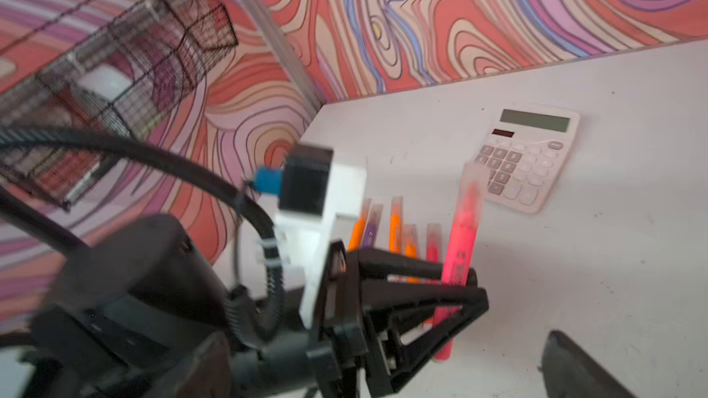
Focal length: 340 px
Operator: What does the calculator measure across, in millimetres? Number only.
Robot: 114
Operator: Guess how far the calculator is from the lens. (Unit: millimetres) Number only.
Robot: 463
